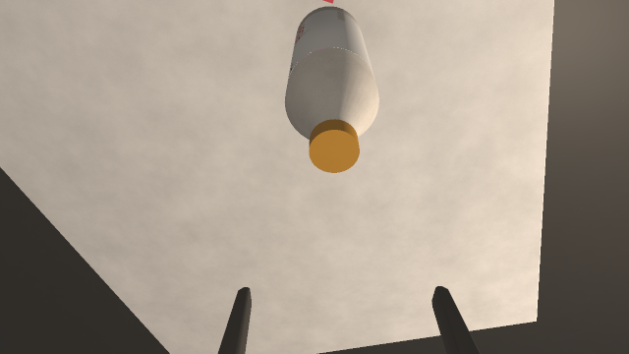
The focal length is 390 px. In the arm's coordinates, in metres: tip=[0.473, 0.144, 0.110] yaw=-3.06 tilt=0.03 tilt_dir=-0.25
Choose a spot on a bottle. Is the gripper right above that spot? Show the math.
Bottle: at (331, 88)
Spot straight below the gripper: (334, 135)
Error right in the image: about -0.001 m
Error up in the image: about 0.011 m
Image right, in the arm's axes = (cos(yaw), sin(yaw)) = (cos(-3.06), sin(-3.06)) = (-0.997, -0.082)
Image up, in the arm's axes = (-sin(yaw), cos(yaw)) = (0.082, -0.997)
Move = error right * image right + error up * image up = -0.001 * (-0.997, -0.082) + 0.011 * (0.082, -0.997) = (0.002, -0.011) m
Goal = tip + move = (0.473, 0.144) + (0.002, -0.011) = (0.475, 0.133) m
Distance to move = sqrt(0.002^2 + (-0.011)^2) = 0.011 m
Lined up (within 0.02 m)? 0.011 < 0.02, so yes
